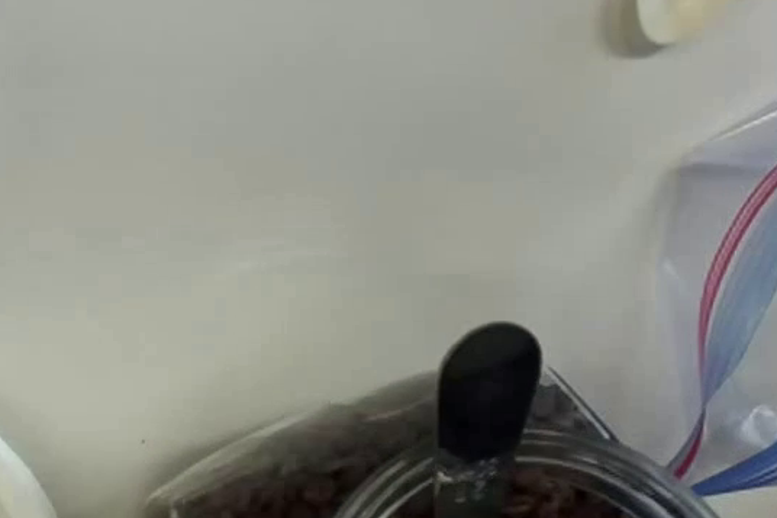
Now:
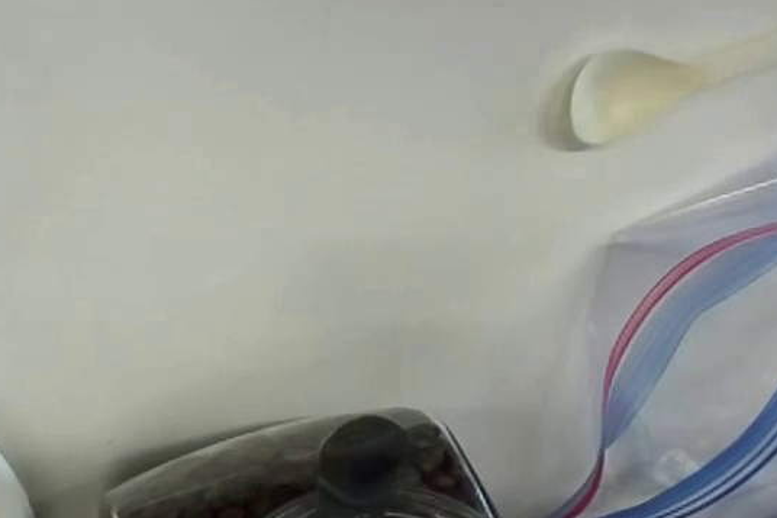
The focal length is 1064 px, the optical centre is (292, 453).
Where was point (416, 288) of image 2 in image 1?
[478, 229]
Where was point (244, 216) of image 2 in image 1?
[282, 151]
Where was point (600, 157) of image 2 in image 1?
[668, 62]
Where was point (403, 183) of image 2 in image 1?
[457, 102]
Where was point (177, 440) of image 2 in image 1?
[222, 432]
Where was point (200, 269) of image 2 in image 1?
[236, 218]
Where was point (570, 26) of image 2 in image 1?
out of view
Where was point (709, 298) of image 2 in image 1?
out of view
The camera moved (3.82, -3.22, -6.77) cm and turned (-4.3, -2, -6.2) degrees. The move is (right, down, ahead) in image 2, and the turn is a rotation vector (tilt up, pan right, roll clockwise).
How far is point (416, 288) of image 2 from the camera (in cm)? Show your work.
Same point in image 1: (478, 229)
Lens distortion: small
Without the rotation = (478, 229) rotated by (4.3, 2, 6.2) degrees = (548, 167)
Disparity in x = 548 - 416 = 132 px
Pixels from centre = 548 - 292 = 256 px
Depth = (focal length * move right - pixels from centre * move ahead) / disparity = (1064 * 3.82 - 256 * (-6.77)) / 132 = (4064.48 - (-1733.12)) / 132 = 5797.6 / 132 = 43.9 cm
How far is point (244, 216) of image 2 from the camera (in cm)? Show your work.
Same point in image 1: (282, 151)
Lens distortion: small
Without the rotation = (282, 151) rotated by (4.3, 2, 6.2) degrees = (357, 65)
Disparity in y = 65 - 216 = -151 px
Pixels from centre = 65 - 453 = -388 px
Depth = (focal length * move down - pixels from centre * move ahead) / disparity = (1064 * (-3.22) - (-388) * (-6.77)) / (-151) = (-3426.08 - 2626.76) / (-151) = -6052.84 / (-151) = 40.1 cm
